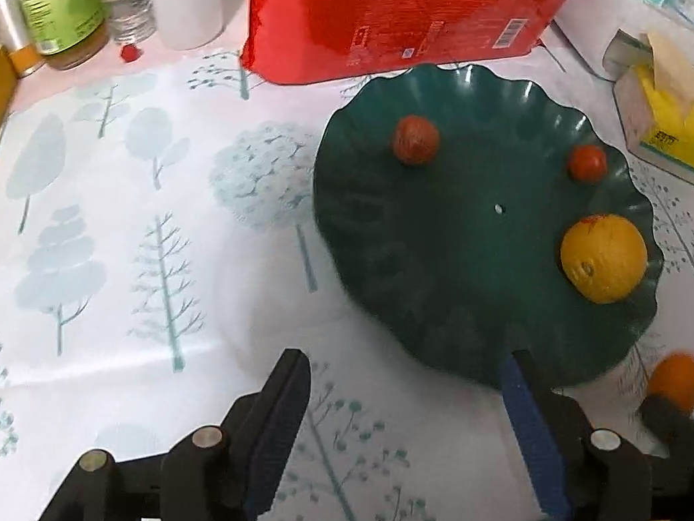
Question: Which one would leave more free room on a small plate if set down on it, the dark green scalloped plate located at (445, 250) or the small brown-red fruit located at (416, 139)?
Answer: the small brown-red fruit

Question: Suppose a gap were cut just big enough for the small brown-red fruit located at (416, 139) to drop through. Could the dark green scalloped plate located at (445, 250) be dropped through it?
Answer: no

